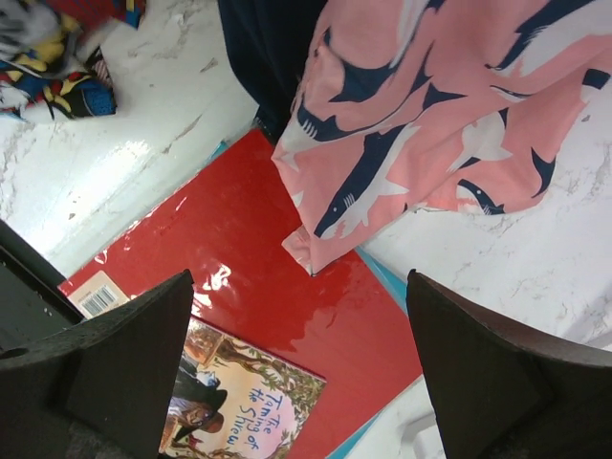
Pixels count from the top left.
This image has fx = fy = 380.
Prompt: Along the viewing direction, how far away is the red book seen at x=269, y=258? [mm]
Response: Approximately 361 millimeters.

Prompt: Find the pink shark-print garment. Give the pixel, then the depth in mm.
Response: x=430, y=125, 328 millimeters

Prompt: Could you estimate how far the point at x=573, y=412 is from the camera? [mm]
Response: Approximately 59 millimeters.

